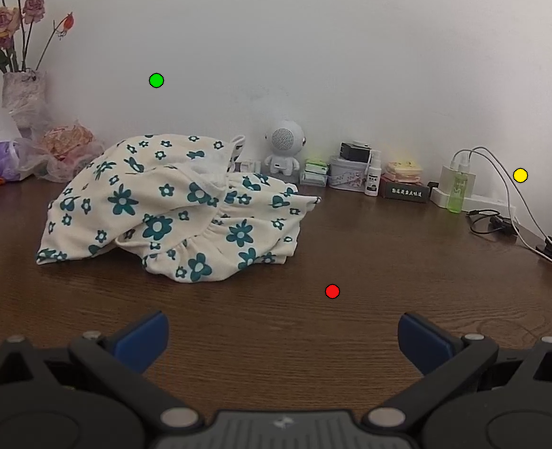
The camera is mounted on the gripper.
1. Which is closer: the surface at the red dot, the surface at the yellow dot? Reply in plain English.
The surface at the red dot is in front.
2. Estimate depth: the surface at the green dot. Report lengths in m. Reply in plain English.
The surface at the green dot sits about 0.751 m away.
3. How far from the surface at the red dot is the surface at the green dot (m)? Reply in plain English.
0.671 m or so.
